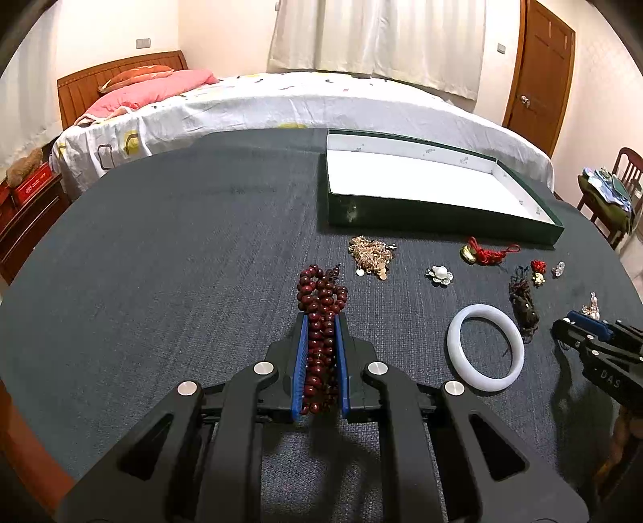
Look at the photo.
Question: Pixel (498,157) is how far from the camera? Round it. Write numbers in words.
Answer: Fifty-three centimetres.

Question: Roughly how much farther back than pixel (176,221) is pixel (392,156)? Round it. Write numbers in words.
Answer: Fourteen centimetres.

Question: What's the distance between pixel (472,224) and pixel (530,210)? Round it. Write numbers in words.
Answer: Nineteen centimetres.

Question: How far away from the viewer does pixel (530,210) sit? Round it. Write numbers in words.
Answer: Twenty-eight centimetres.

